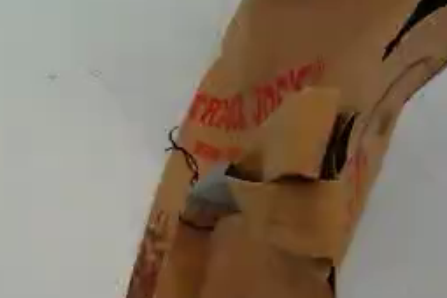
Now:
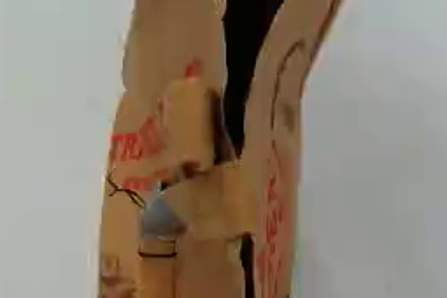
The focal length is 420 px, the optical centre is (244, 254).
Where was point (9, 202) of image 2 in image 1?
out of view
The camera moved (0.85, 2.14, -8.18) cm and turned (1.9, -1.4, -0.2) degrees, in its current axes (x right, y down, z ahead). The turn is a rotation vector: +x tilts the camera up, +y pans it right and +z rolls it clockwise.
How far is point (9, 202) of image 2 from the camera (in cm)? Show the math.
In image 1: out of view, so can't triangulate
Depth ~ 47.7 cm
